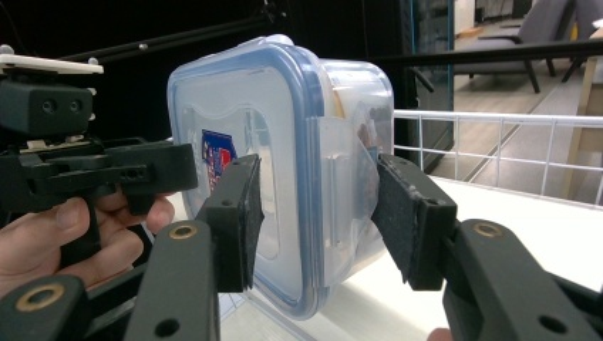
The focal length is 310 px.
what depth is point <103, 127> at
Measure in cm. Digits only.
99.9
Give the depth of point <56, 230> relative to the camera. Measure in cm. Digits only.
16.2
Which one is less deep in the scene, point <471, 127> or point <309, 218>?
point <309, 218>
